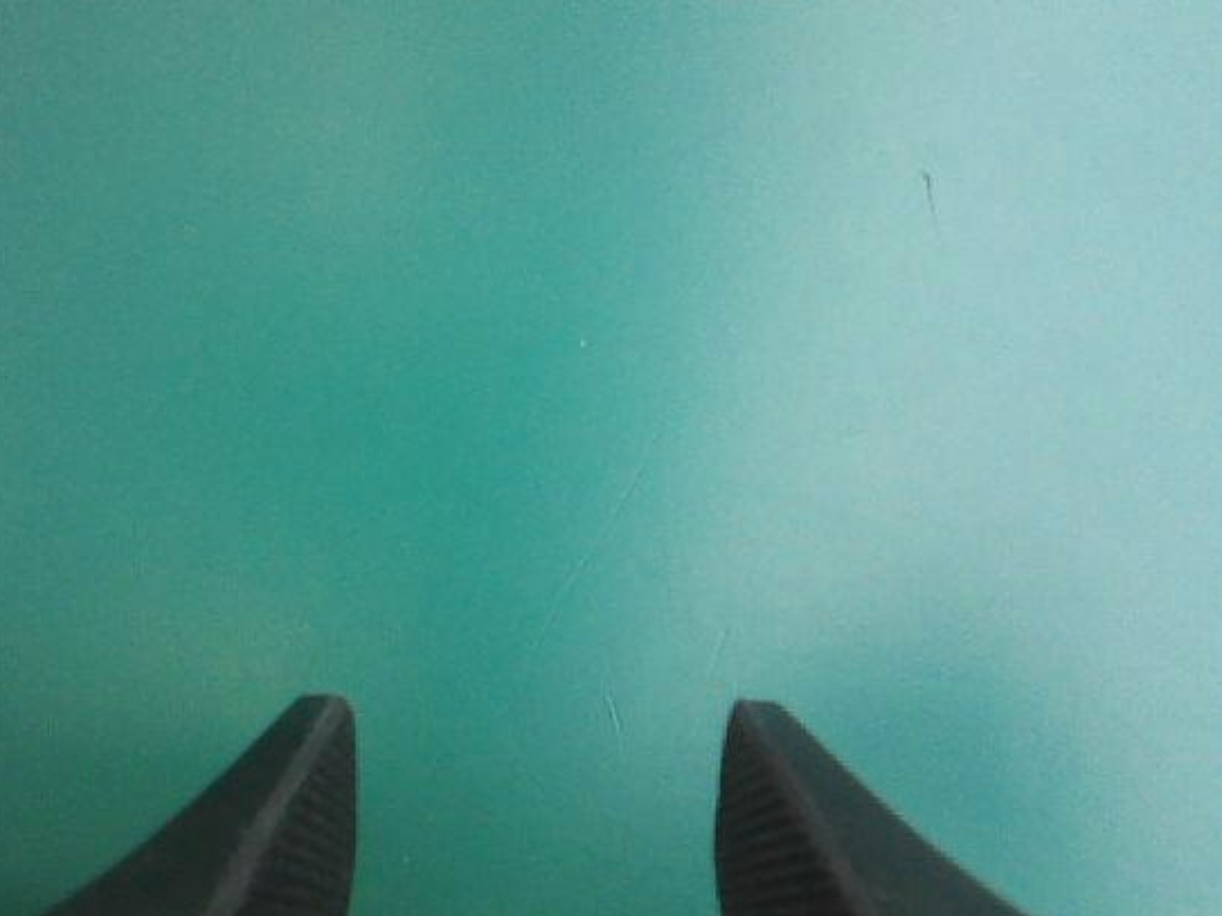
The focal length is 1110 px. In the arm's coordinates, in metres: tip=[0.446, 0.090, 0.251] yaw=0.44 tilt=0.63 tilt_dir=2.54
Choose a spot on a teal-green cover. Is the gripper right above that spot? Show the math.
Teal-green cover: at (484, 336)
Where the gripper would land: (758, 725)
Offset right in the image: about -0.075 m
Offset up in the image: about 0.107 m
Image right, in the arm's axes = (cos(yaw), sin(yaw)) = (cos(0.44), sin(0.44)) = (0.905, 0.426)
Image up, in the arm's axes = (-sin(yaw), cos(yaw)) = (-0.426, 0.905)
Move = offset right * image right + offset up * image up = -0.075 * (0.905, 0.426) + 0.107 * (-0.426, 0.905) = (-0.113, 0.065) m
Goal = tip + move = (0.446, 0.090) + (-0.113, 0.065) = (0.333, 0.155) m
Distance to move = sqrt((-0.113)^2 + 0.065^2) = 0.130 m
Lined up (within 0.02 m)? 0.130 >= 0.02, so no
